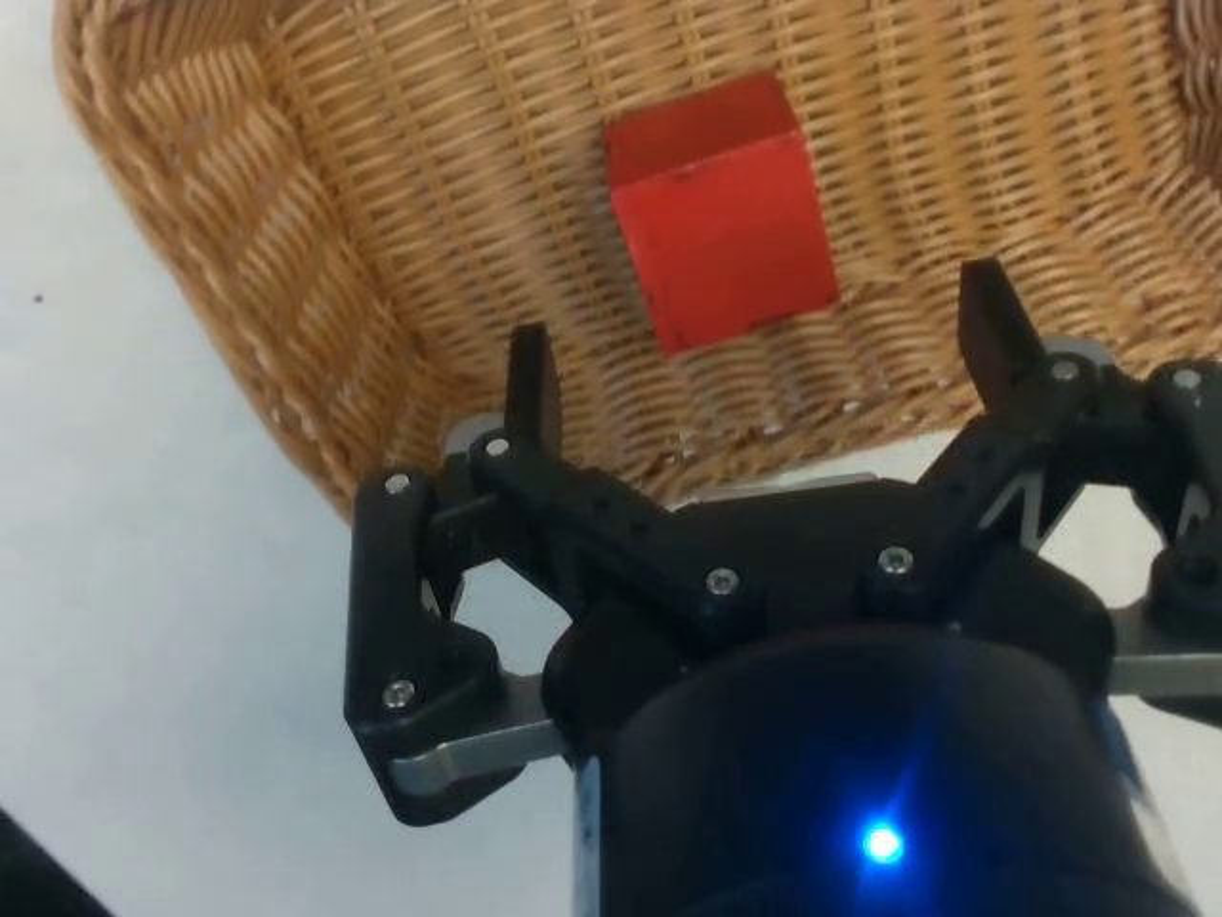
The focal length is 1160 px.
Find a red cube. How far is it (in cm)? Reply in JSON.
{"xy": [715, 199], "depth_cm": 29.9}
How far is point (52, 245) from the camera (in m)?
0.36
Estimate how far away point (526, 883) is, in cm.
54.6
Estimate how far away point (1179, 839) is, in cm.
52.8
